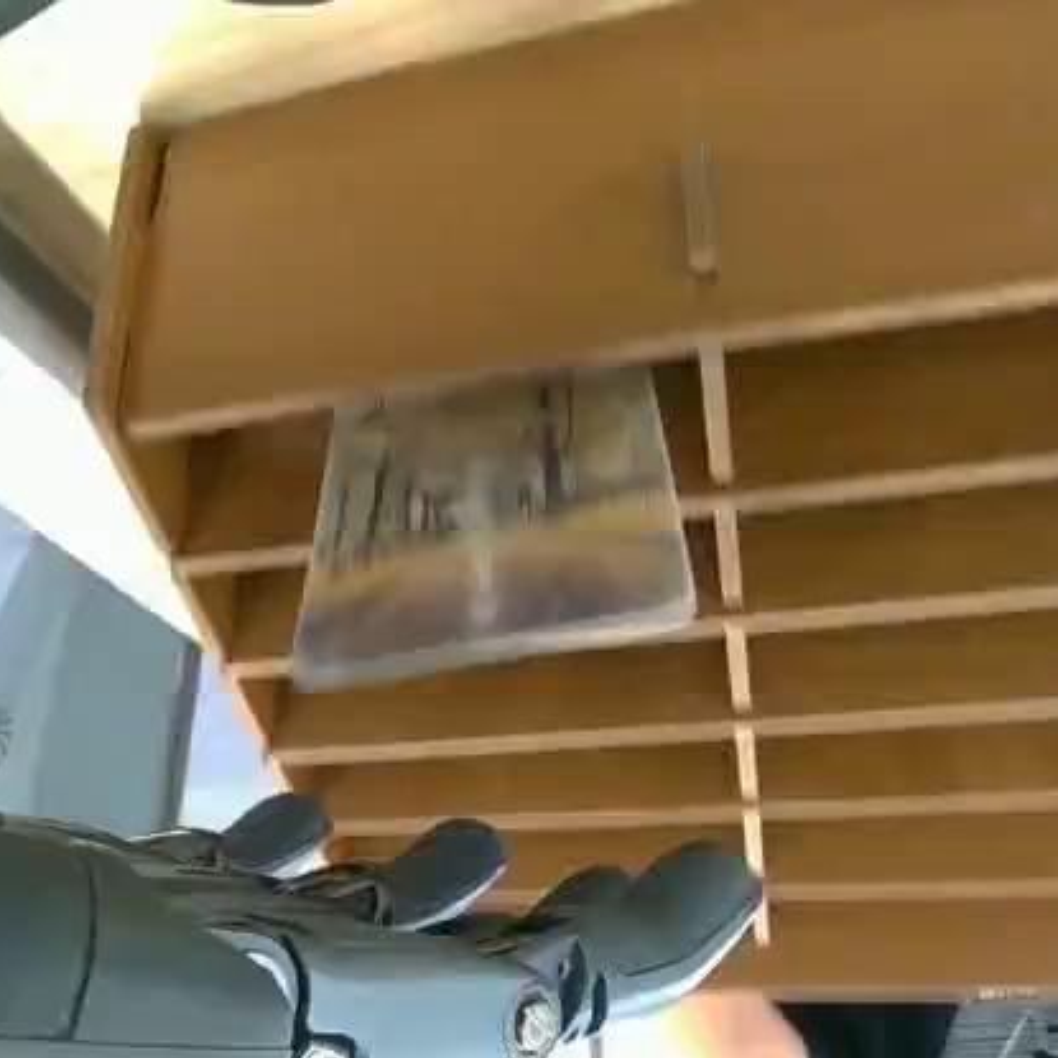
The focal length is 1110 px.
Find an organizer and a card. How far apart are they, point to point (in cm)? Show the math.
Organizer: pixel (862, 256), depth ≈ 14.5 cm
Card: pixel (495, 526), depth ≈ 15.4 cm
Offset across the image ≈ 5.9 cm
Depth offset = 15.4 − 14.5 = 0.9 cm
Distance = √(offset across the image² + depth offset²) = √(5.9² + 0.9²) = 6.0 cm
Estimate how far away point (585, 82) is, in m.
0.177
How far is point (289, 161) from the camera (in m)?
0.193
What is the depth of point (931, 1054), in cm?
82.3
